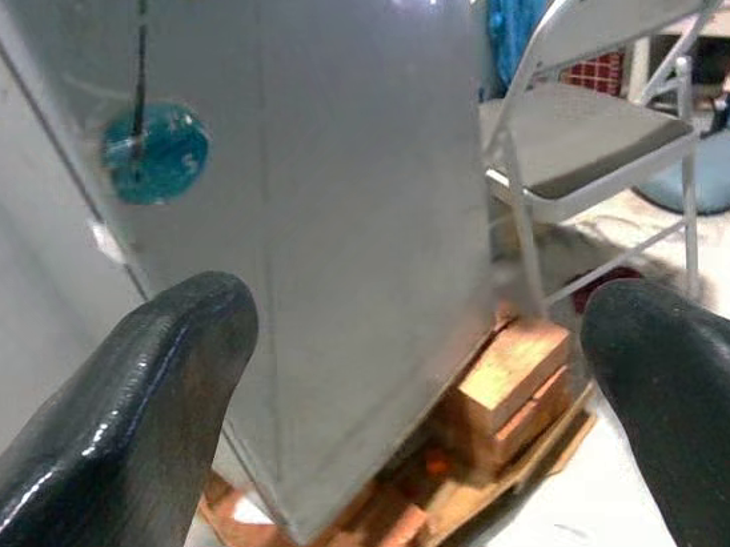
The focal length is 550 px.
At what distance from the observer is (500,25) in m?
1.03

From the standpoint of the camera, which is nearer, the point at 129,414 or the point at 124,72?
the point at 129,414

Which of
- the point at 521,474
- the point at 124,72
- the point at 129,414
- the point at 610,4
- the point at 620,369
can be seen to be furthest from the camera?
the point at 521,474

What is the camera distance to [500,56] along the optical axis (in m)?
1.07

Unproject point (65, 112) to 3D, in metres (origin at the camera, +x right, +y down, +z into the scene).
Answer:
(-0.182, -0.098, 0.335)

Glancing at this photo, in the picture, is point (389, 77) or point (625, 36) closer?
point (389, 77)

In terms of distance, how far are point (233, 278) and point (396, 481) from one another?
892 millimetres

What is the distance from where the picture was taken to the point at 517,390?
2.674 ft

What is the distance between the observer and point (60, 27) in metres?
0.32

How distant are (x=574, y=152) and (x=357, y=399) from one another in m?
0.58

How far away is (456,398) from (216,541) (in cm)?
47.5

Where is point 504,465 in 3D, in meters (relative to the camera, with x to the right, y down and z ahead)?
(0.223, 0.307, 0.856)

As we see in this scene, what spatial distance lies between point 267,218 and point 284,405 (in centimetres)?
19.8

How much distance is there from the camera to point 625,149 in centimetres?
89.6

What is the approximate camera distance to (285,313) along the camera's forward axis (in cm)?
51.3

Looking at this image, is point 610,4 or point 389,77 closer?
point 389,77

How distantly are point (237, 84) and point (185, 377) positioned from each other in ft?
1.24

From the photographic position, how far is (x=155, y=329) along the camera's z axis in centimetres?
7.3

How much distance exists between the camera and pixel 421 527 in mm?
799

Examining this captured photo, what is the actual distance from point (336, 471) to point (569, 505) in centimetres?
42.4

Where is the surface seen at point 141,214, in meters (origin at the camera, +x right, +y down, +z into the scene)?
(-0.156, -0.041, 0.384)

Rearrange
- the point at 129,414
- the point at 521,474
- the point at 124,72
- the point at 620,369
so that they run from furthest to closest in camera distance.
the point at 521,474
the point at 124,72
the point at 620,369
the point at 129,414

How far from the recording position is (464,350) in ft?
2.67
